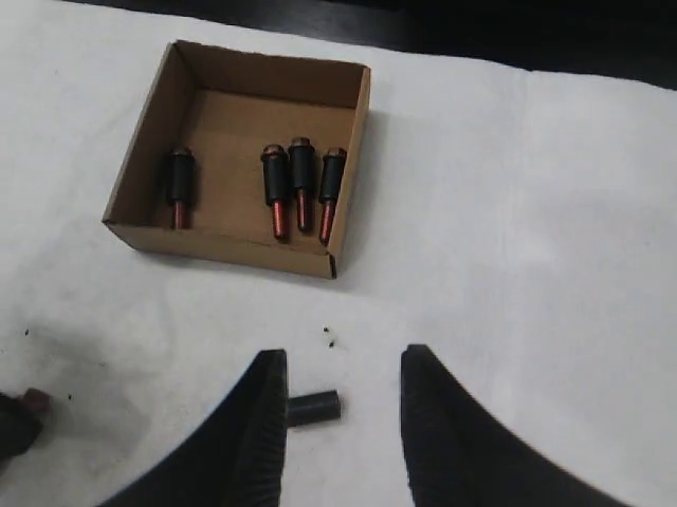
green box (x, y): Green box not visible
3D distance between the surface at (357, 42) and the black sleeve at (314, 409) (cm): 29.7
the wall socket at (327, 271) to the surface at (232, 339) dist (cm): Not in this picture
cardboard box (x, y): (227, 244)
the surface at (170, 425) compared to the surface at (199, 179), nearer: surface at (170, 425)
